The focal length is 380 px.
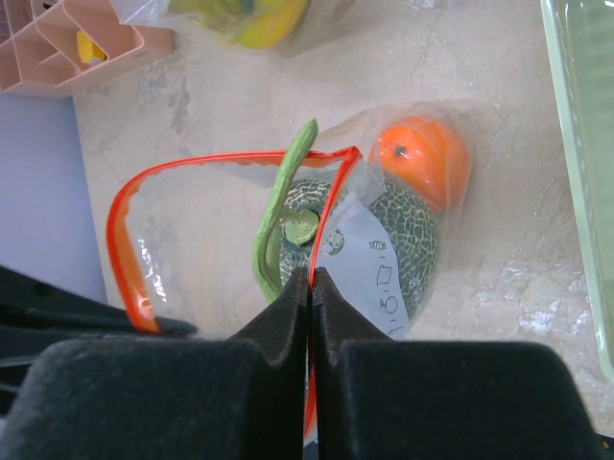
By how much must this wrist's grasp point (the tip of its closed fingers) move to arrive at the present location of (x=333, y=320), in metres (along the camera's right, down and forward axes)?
(0.006, 0.005, -0.059)

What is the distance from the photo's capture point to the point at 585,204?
0.686ft

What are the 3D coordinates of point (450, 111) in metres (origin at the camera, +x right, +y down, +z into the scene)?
(0.115, -0.104, 0.315)

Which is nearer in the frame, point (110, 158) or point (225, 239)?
point (225, 239)

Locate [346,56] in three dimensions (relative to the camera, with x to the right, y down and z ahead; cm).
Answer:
(3.2, -17.1, 35.7)

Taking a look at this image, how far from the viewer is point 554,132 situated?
0.277 m

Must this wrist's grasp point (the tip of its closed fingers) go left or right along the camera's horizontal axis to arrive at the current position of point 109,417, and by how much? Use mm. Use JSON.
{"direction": "left", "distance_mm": 16}

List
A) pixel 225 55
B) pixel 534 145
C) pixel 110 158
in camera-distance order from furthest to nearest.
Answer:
pixel 110 158
pixel 225 55
pixel 534 145

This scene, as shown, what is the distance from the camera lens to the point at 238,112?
0.445 meters

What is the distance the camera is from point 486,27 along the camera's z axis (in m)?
0.289

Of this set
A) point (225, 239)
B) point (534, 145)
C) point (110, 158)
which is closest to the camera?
point (534, 145)

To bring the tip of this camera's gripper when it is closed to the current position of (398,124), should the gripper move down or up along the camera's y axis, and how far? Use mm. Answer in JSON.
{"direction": "up", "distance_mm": 112}

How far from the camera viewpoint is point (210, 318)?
543mm

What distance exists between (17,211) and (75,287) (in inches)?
6.45

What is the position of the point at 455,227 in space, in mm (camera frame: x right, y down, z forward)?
(124, -7, 330)

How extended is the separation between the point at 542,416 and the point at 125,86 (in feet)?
2.147

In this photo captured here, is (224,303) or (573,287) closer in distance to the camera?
(573,287)

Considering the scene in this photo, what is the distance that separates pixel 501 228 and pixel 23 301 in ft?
1.076

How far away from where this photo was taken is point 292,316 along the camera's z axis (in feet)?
0.305

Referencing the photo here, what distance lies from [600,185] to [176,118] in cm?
47.7

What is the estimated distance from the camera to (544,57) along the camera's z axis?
0.272 m

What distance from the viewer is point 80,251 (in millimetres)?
700

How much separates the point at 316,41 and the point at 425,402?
1.307 feet

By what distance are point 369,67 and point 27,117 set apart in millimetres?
612

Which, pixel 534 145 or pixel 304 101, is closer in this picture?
pixel 534 145

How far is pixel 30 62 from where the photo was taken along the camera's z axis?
55.6cm

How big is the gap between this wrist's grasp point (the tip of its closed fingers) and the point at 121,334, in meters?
0.123
